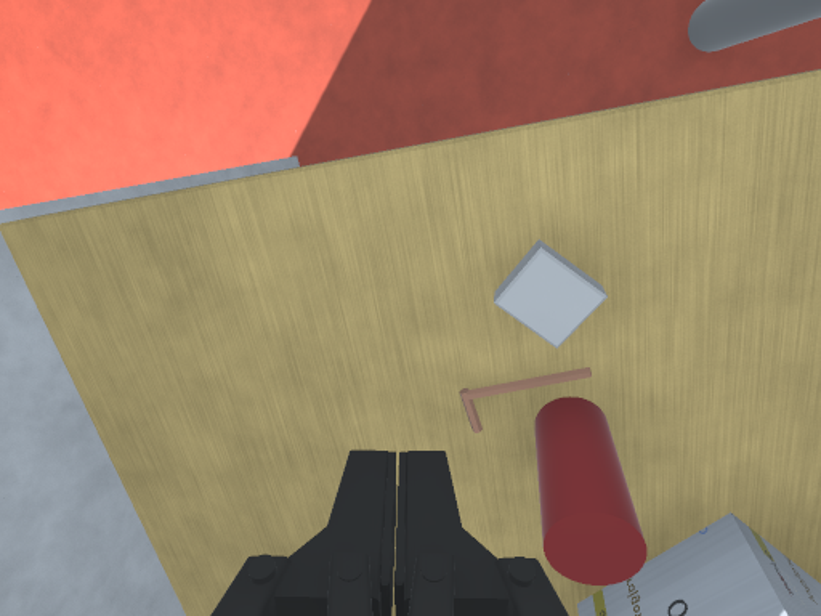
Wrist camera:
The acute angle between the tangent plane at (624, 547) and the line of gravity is 90°.
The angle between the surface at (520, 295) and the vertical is 90°.
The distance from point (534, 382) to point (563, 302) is 2 in.
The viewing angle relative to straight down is 25°.
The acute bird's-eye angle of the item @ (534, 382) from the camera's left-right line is 19°.
